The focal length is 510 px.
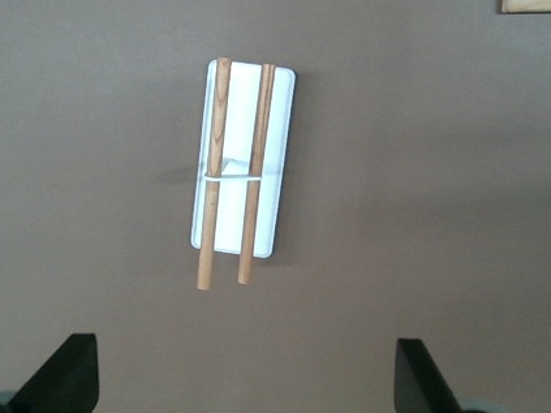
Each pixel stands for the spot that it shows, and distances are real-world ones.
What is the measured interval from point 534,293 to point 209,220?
0.44m

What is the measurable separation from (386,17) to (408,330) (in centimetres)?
40.2

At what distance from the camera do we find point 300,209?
647 mm

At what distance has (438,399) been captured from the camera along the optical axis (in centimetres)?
11.9

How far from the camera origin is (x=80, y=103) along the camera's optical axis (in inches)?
24.72

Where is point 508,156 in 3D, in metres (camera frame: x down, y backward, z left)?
(-0.062, -0.619, -0.289)

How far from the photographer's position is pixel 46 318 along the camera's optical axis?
70.1 centimetres

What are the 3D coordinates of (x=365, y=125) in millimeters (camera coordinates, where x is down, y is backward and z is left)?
(-100, -618, -111)

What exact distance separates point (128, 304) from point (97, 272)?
0.195 ft

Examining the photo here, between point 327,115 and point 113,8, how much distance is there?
0.29m

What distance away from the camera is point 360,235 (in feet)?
2.14

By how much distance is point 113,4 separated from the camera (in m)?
0.60

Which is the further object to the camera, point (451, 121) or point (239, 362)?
point (239, 362)

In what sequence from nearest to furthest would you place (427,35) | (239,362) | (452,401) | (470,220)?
(452,401) < (427,35) < (470,220) < (239,362)

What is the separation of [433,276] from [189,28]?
44.0cm

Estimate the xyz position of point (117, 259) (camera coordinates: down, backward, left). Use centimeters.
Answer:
(7.0, -67.6, 20.9)

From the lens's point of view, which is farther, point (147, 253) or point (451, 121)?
point (147, 253)

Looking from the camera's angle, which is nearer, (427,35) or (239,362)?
(427,35)

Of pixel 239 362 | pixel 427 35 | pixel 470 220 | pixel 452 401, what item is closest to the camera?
pixel 452 401

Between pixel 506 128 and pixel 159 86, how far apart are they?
43.0 cm

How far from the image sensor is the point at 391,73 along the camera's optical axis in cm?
60.2

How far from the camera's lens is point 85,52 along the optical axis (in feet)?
2.01

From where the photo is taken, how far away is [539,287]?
0.66 m
